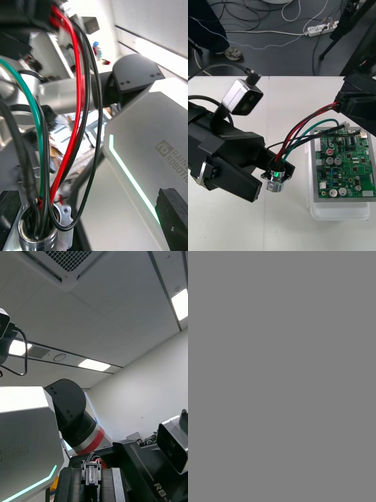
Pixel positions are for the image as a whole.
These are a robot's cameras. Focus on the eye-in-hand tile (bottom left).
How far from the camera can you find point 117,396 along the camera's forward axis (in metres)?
5.544

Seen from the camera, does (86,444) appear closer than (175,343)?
Yes

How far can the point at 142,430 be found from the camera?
4967 mm

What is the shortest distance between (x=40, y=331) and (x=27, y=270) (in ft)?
3.167

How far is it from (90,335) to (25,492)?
3.238 metres

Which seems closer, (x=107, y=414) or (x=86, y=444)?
(x=86, y=444)

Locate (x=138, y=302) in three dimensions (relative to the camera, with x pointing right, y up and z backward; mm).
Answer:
(710, 1166, -3072)

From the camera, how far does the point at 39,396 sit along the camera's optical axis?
321 millimetres

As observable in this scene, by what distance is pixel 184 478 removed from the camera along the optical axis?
0.698 feet

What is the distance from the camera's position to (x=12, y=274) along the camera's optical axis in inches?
69.82

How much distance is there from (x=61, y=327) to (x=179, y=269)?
1.872 metres

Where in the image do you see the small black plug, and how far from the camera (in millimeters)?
[92, 475], 95 millimeters

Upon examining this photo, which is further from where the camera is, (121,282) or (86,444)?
(121,282)

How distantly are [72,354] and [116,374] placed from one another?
224.9 centimetres

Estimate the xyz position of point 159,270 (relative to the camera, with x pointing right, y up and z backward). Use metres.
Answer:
(0.870, 1.416, -2.590)

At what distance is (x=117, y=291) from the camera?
260.1 centimetres

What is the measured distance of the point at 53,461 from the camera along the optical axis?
0.297 m

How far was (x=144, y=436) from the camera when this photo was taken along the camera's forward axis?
16.108 ft
